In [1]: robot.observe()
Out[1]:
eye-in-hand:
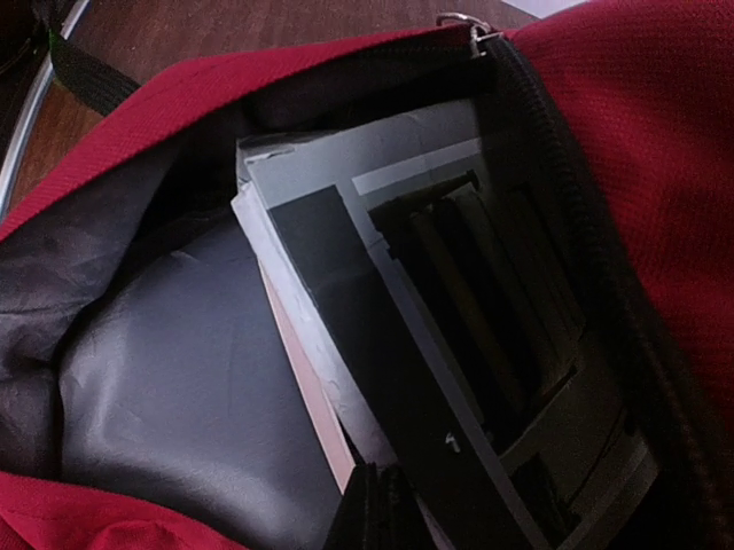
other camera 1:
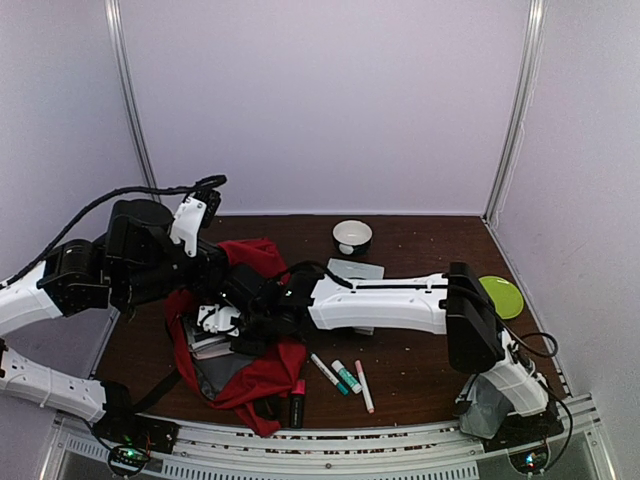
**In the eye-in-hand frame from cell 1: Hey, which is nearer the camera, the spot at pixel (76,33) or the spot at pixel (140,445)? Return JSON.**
{"result": "spot at pixel (140,445)"}

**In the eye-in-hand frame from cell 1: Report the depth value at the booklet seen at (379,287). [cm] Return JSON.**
{"result_cm": 9.9}

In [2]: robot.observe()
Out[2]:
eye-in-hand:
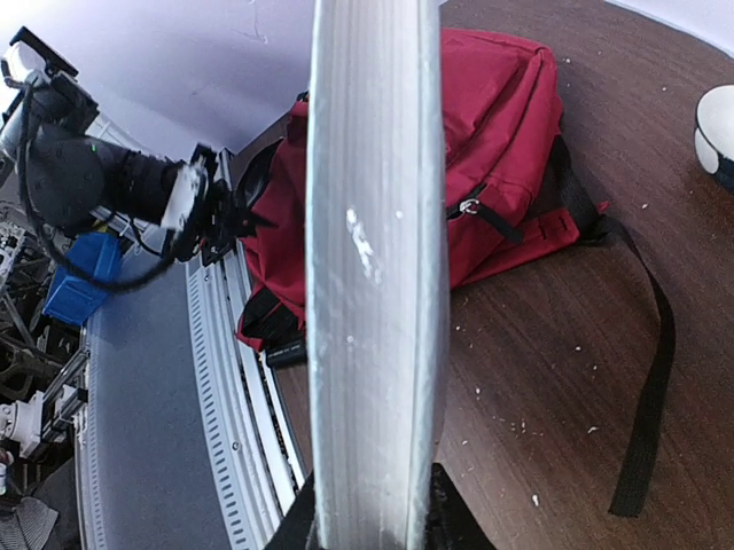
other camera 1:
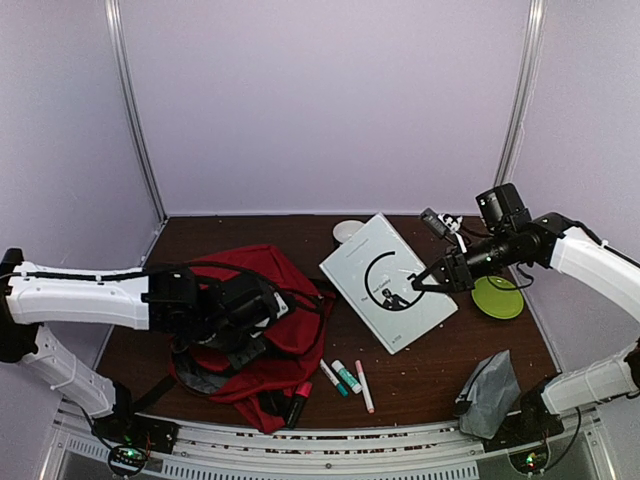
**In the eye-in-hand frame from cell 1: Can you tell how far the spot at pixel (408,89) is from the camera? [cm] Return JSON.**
{"result_cm": 11.3}

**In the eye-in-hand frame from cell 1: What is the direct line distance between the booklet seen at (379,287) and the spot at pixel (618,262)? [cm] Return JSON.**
{"result_cm": 6.9}

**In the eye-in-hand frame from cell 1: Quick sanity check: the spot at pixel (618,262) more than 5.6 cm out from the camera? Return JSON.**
{"result": true}

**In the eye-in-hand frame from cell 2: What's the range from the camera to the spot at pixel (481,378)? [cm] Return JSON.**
{"result_cm": 31.1}

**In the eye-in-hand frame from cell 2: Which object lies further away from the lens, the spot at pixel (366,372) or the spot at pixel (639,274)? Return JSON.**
{"result": "spot at pixel (639,274)"}

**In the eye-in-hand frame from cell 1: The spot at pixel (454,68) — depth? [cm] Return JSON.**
{"result_cm": 11.3}

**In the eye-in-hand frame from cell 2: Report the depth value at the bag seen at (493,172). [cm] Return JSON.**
{"result_cm": 31.0}

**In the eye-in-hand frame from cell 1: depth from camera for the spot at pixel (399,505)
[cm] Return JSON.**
{"result_cm": 7.2}

